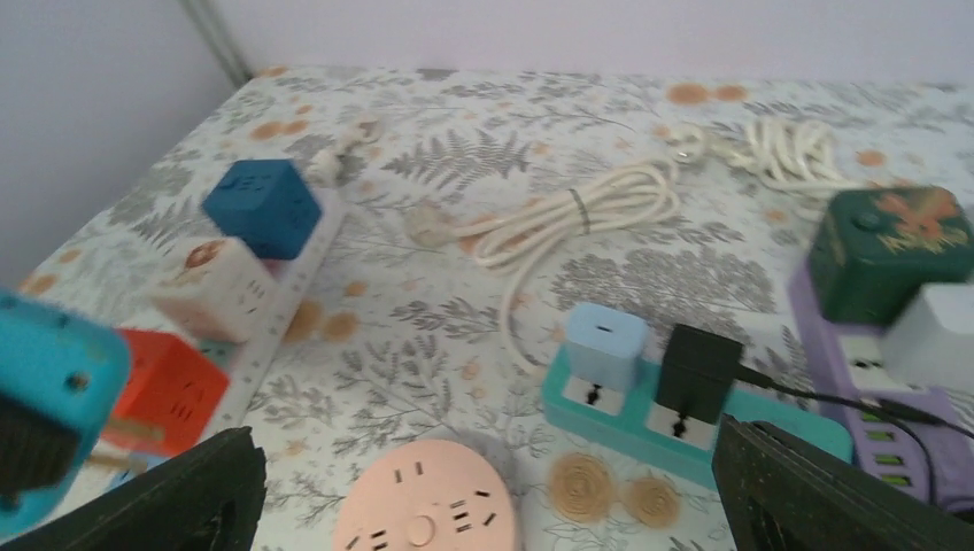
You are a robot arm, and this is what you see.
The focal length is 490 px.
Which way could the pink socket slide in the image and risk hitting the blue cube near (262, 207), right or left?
left
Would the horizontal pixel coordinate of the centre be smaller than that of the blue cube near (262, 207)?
no
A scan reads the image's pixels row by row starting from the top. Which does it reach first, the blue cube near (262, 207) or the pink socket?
the blue cube
